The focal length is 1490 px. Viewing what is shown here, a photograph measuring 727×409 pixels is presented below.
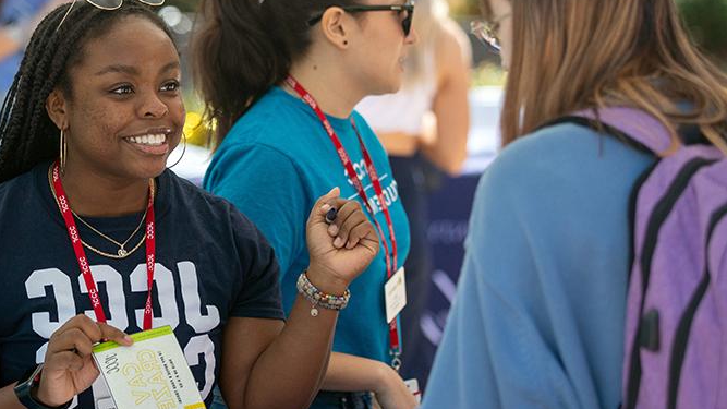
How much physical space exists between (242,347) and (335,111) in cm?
73

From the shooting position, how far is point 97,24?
2.58 metres

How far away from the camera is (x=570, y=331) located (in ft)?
6.48

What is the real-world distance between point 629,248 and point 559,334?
15 cm

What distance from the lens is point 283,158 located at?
2.97 m

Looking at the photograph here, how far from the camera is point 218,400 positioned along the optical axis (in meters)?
3.01

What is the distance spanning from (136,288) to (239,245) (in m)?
0.24

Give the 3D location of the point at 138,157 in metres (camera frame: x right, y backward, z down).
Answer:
(-0.38, -2.54, -0.08)

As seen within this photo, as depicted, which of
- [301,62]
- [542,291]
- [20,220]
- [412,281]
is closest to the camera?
[542,291]

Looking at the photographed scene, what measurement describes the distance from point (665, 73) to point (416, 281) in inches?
104

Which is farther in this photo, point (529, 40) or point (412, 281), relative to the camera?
point (412, 281)

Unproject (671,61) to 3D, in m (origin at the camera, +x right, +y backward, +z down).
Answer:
(0.45, -2.16, -0.21)

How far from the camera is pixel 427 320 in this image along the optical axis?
19.6 ft

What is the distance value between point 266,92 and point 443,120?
2.28 m

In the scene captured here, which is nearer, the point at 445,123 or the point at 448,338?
the point at 448,338

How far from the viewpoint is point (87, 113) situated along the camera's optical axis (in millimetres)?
2550

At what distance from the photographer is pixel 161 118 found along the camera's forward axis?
8.41ft

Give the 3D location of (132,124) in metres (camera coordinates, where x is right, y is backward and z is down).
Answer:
(-0.40, -2.54, -0.14)

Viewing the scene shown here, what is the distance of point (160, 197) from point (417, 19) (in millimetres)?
2782

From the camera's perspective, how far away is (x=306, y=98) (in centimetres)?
319

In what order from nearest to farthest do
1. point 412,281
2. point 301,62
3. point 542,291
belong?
1. point 542,291
2. point 301,62
3. point 412,281

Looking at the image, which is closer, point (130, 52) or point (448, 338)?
point (448, 338)

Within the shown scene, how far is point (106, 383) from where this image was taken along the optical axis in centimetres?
236
